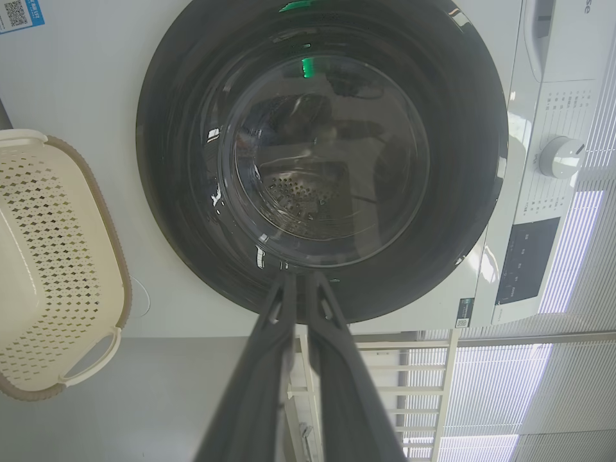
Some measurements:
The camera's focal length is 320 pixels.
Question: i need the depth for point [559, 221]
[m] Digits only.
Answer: 0.450

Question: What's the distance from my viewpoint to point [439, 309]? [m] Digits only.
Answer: 0.518

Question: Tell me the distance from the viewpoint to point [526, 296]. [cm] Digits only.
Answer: 51.2

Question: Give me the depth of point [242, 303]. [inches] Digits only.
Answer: 19.4

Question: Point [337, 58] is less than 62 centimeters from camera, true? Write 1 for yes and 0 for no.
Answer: 1

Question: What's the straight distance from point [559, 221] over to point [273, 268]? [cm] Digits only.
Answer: 43.3

